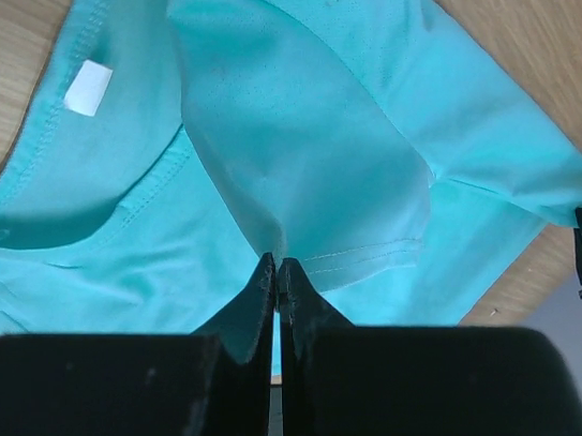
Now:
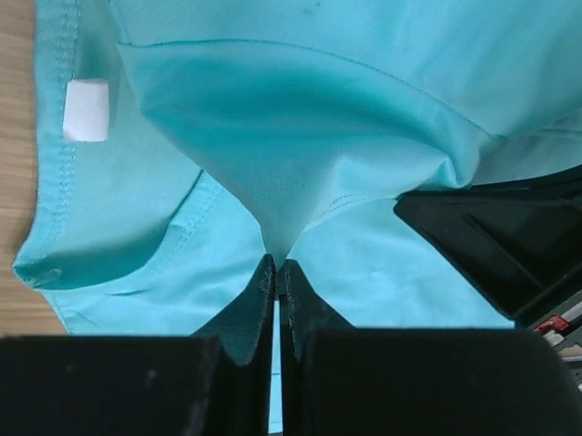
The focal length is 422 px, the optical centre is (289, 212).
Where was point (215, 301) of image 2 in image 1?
[134, 285]
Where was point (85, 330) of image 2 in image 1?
[1, 303]
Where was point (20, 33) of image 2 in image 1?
[50, 17]
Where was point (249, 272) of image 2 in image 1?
[171, 262]
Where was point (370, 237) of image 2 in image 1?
hidden
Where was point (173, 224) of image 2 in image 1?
[120, 204]
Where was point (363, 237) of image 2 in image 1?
hidden
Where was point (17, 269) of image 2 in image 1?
out of view
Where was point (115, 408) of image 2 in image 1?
on the gripper
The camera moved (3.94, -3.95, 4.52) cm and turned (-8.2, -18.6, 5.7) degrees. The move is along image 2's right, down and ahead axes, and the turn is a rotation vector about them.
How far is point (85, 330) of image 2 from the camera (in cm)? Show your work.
In image 1: (1, 303)
Lens distortion: small
With the camera's turn undone = (1, 303) rotated by (8.2, 18.6, -5.7) degrees = (180, 250)
Disparity in x = 180 - 85 = 95 px
Pixels from centre = 180 - 289 = -109 px
Depth = (focal length · move right - pixels from centre · move ahead) / disparity = (422 · 3.94 - (-109) · 4.52) / 95 = (1662.68 - (-492.68)) / 95 = 2155.36 / 95 = 22.7 cm
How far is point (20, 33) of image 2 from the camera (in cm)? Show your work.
In image 1: (50, 17)
Lens distortion: small
With the camera's turn undone = (50, 17) rotated by (8.2, 18.6, -5.7) degrees = (178, -14)
Disparity in x = 178 - 20 = 158 px
Pixels from centre = 178 - 289 = -111 px
Depth = (focal length · move right - pixels from centre · move ahead) / disparity = (422 · 3.94 - (-111) · 4.52) / 158 = (1662.68 - (-501.72)) / 158 = 2164.4 / 158 = 13.7 cm
